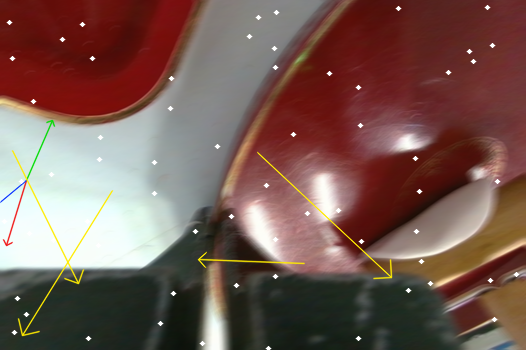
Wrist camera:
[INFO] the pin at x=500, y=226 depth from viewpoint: 16.1 centimeters
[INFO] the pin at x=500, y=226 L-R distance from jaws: right 14.6 centimeters
